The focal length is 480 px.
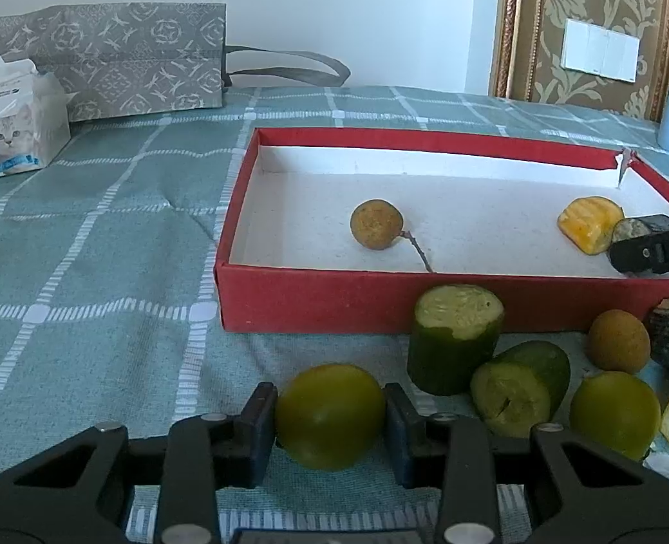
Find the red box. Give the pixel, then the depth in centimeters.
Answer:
(334, 302), 19.1 centimeters

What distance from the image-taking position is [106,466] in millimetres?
74

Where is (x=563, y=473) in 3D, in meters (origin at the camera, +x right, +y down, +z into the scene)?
(0.040, 0.035, 0.072)

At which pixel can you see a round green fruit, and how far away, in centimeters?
(331, 412), 12.9 centimeters

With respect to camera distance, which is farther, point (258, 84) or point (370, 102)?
point (258, 84)

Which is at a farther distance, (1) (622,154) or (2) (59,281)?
(1) (622,154)

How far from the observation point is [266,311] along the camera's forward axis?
0.633ft

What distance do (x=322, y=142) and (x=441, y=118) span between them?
8.64 inches

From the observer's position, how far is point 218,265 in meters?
0.182

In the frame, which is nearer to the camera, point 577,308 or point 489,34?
point 577,308

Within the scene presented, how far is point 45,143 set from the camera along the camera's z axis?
0.355 m

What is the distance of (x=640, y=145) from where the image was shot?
1.709 ft

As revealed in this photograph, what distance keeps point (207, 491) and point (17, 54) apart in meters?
0.510

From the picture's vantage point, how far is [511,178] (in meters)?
0.357

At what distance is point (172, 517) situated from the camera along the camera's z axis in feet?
0.208

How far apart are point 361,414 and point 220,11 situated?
0.447 metres

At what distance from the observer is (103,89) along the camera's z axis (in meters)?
0.436

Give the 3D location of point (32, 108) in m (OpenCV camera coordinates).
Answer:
(-0.248, -0.136, 0.325)

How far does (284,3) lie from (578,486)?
0.790 metres
